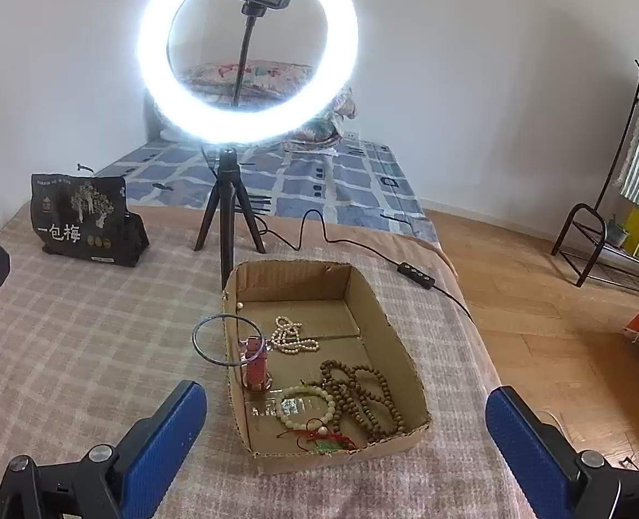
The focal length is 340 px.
Camera distance of the point at [494, 119]?
1519 millimetres
Camera distance of the point at [469, 396]?
359 millimetres
Camera distance of the point at [541, 189]?
1685 millimetres
